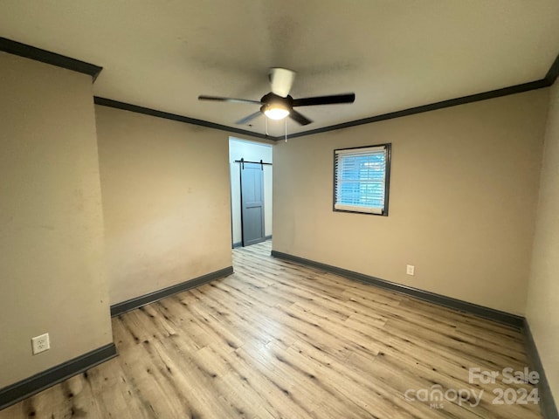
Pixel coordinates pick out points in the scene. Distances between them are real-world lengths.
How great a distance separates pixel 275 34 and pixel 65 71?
1.55 meters

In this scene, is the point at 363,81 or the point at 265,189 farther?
the point at 265,189

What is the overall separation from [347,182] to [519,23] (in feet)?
7.41

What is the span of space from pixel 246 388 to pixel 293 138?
11.6ft

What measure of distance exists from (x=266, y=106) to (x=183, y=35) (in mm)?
701

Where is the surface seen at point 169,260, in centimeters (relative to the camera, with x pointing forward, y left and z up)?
(296, 145, -68)

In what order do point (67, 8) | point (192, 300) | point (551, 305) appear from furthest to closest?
1. point (192, 300)
2. point (551, 305)
3. point (67, 8)

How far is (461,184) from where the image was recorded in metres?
2.44

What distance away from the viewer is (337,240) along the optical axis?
3.57 meters

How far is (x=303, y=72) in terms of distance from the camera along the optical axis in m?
1.83

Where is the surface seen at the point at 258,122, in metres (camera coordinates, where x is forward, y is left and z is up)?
(3.21, 0.31, 1.25)

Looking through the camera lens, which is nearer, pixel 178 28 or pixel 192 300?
pixel 178 28

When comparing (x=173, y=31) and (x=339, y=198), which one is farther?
(x=339, y=198)

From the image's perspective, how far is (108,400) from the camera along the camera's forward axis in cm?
151

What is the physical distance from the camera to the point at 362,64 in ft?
5.64

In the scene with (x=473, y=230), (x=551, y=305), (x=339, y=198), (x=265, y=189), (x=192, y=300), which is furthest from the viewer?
(x=265, y=189)

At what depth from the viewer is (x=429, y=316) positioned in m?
2.45

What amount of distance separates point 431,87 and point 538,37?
0.75 metres

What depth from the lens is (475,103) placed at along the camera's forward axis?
230 cm

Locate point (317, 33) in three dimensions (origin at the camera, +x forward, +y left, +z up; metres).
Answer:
(1.37, -0.23, 1.08)

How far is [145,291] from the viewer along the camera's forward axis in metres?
2.75

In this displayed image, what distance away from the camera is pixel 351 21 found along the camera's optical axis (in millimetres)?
1271

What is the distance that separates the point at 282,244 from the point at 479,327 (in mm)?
2939
